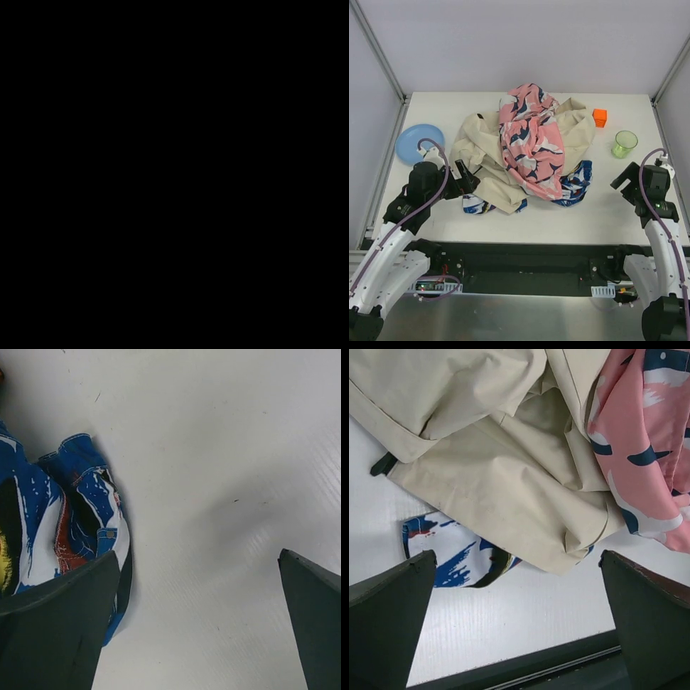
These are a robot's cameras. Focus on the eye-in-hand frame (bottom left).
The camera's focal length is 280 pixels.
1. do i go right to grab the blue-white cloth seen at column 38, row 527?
no
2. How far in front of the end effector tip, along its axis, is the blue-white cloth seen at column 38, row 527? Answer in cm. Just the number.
5.5
